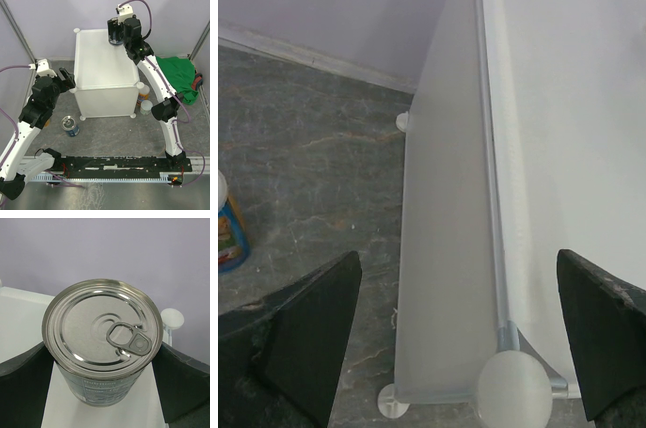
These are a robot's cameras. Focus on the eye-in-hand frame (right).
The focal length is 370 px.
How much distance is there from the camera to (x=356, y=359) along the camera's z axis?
1.416 feet

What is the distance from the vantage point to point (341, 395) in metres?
0.41

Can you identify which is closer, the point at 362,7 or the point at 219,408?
the point at 219,408

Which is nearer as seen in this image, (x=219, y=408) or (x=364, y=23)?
(x=219, y=408)

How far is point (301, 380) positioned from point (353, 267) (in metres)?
0.05

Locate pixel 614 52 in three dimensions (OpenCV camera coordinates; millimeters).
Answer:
(156, -137, 298)

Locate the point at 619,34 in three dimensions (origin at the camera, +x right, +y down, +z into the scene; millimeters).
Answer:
(170, -162, 314)

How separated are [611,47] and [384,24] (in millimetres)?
355

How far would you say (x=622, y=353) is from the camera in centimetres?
8.2

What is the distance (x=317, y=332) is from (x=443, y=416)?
37.7 centimetres

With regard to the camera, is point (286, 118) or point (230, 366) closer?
point (230, 366)

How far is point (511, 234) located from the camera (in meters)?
0.19

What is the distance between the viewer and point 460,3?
328mm

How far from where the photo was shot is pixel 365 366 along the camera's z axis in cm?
43.1

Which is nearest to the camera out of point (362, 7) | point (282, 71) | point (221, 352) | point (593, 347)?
point (221, 352)

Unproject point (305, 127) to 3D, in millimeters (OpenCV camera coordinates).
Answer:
(-184, -126, 550)

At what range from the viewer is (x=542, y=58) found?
26.6cm

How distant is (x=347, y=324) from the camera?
0.14 metres

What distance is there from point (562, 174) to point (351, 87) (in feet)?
1.56

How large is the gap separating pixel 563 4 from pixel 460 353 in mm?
297

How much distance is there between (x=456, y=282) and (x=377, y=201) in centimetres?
30.8

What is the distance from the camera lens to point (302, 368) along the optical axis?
10.1 centimetres

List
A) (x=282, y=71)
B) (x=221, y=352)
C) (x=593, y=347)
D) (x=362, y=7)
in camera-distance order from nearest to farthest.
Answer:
1. (x=221, y=352)
2. (x=593, y=347)
3. (x=362, y=7)
4. (x=282, y=71)
